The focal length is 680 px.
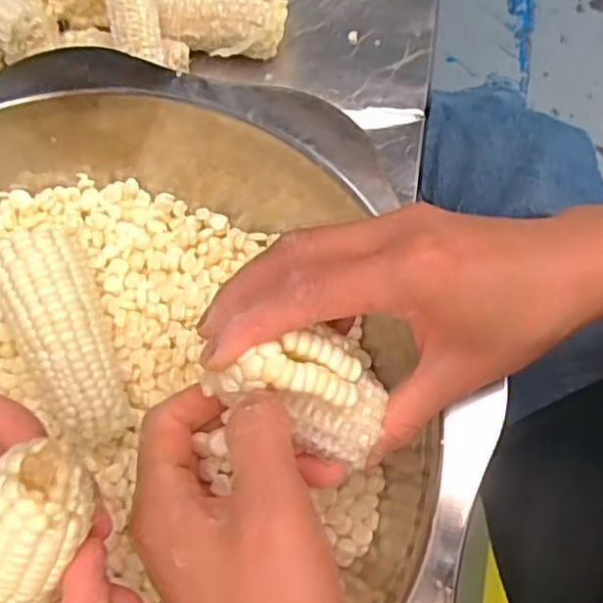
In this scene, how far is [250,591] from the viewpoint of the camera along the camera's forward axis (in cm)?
20.9

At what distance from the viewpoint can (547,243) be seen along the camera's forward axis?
264mm

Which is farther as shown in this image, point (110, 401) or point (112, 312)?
point (112, 312)

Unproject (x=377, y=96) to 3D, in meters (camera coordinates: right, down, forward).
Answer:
(0.052, -0.141, 0.472)

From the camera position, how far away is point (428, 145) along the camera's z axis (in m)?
0.466

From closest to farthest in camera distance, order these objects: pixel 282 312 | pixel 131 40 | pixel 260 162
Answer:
pixel 282 312, pixel 260 162, pixel 131 40

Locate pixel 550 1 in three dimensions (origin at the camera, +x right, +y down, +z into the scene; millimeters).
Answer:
(458, -550, 1255)

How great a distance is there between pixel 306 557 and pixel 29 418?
0.350 ft

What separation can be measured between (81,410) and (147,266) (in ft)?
0.333

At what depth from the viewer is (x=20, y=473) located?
0.607 feet

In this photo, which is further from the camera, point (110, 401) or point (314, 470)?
point (110, 401)

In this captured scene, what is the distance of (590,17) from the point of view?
1243 mm

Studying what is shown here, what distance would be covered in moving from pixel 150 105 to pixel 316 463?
0.215 meters

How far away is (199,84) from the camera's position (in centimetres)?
36.1

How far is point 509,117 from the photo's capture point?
1.442ft

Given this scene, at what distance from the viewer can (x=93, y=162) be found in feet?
1.353

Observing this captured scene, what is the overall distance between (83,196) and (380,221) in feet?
0.738

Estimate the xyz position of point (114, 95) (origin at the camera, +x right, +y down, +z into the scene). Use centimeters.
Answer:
(-10.1, -11.0, 37.0)

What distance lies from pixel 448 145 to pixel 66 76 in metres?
0.240

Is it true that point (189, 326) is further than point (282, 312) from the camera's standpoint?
Yes

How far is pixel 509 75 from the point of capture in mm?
1206

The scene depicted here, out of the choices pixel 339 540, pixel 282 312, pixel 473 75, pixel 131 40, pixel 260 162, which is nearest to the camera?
pixel 282 312

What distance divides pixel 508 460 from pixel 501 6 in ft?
3.519
